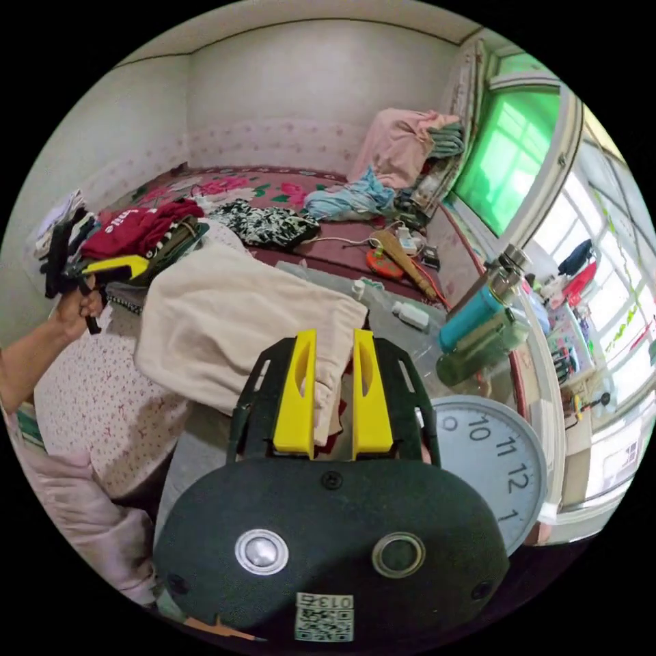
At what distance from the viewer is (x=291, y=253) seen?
919 millimetres

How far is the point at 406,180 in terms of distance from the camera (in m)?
1.15

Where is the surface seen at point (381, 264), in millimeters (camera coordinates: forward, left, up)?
(897, -257, 342)

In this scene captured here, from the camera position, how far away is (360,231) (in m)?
1.15

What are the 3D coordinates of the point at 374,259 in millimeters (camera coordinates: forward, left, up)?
(906, -226, 369)

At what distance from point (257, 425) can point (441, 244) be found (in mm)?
1383

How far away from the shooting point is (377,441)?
6.1 centimetres

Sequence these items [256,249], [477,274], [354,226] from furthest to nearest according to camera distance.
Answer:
[354,226] > [256,249] > [477,274]

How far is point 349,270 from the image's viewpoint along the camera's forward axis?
90.8 cm

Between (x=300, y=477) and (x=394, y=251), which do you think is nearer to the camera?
(x=300, y=477)

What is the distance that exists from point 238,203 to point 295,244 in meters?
0.61

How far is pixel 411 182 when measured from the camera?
1.16m

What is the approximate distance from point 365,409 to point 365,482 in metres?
0.03

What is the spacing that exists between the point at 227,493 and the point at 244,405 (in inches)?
1.49

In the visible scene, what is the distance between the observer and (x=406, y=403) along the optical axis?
73mm

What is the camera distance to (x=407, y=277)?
0.91m

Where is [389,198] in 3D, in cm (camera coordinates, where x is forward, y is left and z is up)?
(111.2, -41.5, 93.8)

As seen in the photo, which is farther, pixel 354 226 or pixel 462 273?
pixel 354 226

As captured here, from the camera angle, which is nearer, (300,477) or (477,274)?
(300,477)

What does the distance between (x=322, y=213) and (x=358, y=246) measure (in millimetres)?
363

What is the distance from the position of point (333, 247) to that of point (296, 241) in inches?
8.35

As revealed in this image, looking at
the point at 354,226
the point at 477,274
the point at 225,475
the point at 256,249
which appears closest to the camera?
the point at 225,475

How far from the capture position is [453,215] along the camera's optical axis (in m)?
1.03
